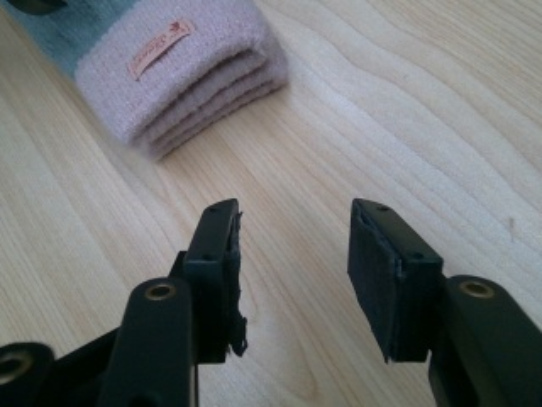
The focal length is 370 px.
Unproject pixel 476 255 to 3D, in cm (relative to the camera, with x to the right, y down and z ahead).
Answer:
(7.9, 2.0, 14.3)

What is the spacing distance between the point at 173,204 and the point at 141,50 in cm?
6.6

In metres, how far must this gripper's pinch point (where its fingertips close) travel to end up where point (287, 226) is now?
0.044

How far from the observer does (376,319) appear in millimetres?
83

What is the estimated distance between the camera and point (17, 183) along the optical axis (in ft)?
0.602

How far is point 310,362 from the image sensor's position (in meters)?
0.142

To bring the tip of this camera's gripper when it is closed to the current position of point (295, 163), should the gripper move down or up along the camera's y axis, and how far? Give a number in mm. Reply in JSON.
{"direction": "up", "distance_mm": 24}

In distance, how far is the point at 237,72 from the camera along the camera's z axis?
0.152m

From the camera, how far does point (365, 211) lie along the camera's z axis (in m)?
0.094

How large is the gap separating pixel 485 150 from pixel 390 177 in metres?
0.040

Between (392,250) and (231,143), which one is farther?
(231,143)

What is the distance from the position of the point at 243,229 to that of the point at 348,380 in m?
0.072

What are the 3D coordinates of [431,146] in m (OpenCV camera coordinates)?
(0.067, -0.024, 0.156)

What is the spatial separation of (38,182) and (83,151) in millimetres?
28

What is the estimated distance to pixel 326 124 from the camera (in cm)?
16.6

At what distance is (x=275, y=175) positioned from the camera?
0.163m

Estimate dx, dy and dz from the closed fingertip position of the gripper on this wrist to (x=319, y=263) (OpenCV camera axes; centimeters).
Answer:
(1.3, 1.8, 3.8)

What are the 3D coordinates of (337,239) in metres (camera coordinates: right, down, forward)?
(0.027, 0.015, 0.152)

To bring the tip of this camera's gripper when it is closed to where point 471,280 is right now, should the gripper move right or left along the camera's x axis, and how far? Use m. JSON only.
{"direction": "right", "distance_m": 0.032}

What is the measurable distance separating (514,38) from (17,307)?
0.837ft

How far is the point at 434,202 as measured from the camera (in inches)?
5.92

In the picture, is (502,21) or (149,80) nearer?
(149,80)

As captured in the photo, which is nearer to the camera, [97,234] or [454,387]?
[454,387]

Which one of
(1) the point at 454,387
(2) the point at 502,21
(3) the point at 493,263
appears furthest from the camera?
(2) the point at 502,21

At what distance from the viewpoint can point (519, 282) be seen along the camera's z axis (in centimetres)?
13.9

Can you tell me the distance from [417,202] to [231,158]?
8.2 cm

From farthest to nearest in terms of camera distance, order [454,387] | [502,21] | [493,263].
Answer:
[502,21] → [493,263] → [454,387]
